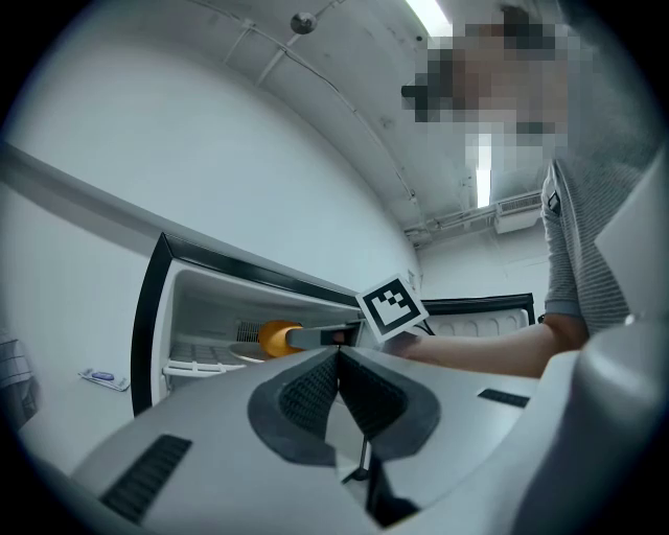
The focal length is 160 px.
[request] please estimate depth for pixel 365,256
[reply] 159.7 centimeters
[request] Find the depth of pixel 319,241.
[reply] 114.8 centimeters
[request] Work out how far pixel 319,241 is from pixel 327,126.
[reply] 139.5 centimeters
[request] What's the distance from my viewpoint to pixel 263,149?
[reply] 90.6 centimeters
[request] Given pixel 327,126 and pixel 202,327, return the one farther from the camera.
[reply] pixel 327,126
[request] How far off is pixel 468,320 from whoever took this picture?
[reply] 28.2 centimeters
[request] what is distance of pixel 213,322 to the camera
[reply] 29.0 centimeters
